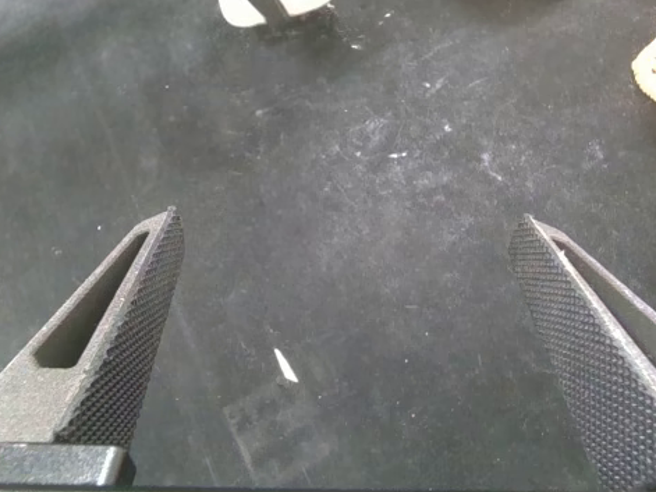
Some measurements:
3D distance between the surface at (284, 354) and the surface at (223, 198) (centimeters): 12
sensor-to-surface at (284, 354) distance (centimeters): 26
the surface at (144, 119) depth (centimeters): 35
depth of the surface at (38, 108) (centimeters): 37
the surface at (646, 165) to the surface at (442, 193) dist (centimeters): 12
